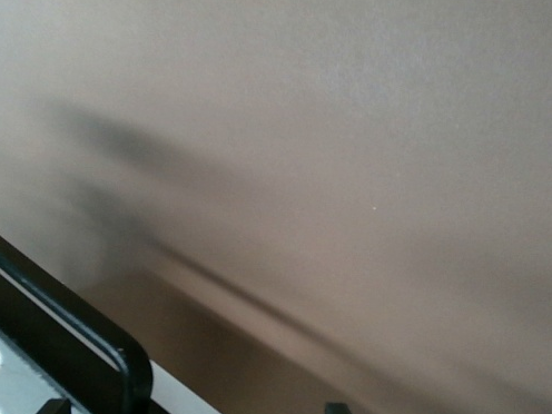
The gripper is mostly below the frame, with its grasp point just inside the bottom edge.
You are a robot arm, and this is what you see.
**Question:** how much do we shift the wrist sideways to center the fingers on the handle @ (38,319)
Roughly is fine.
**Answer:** Left 0.09 m.

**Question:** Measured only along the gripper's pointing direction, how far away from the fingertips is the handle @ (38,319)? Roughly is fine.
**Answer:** 0.06 m.

